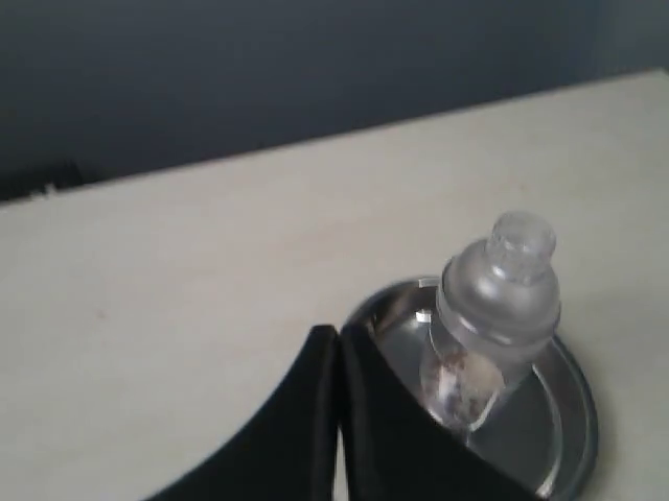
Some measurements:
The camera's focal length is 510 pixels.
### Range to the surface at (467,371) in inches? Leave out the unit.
15.8

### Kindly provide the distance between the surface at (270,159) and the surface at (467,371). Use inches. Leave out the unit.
18.5

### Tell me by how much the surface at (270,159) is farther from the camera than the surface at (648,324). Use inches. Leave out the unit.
7.2

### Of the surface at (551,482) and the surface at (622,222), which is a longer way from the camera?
surface at (622,222)

